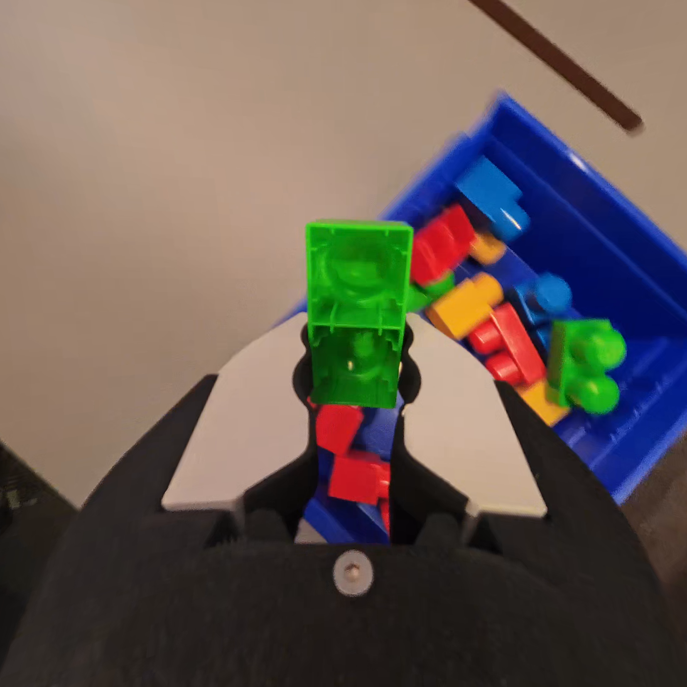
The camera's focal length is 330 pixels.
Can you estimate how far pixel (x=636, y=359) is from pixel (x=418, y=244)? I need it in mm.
192 millimetres
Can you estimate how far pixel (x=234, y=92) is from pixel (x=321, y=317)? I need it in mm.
310 millimetres
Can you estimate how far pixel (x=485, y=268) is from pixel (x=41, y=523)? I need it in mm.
500 millimetres
